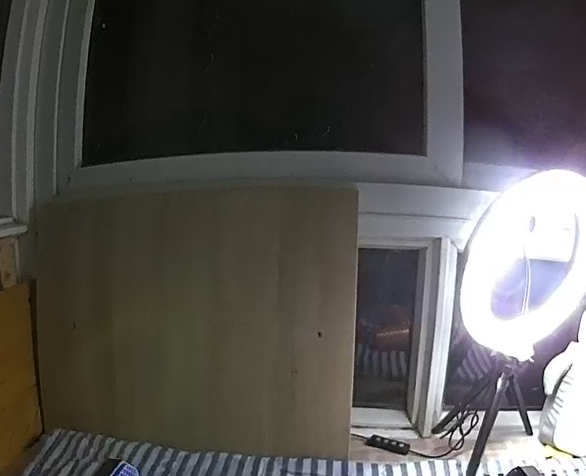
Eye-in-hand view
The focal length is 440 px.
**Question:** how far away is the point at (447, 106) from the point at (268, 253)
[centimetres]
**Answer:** 36

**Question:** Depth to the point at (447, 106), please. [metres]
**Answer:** 0.64

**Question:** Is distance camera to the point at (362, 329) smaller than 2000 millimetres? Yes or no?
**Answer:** yes

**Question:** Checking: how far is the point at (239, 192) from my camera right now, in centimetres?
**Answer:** 67

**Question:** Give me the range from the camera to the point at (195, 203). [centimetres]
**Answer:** 67

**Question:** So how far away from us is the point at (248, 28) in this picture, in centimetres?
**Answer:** 69

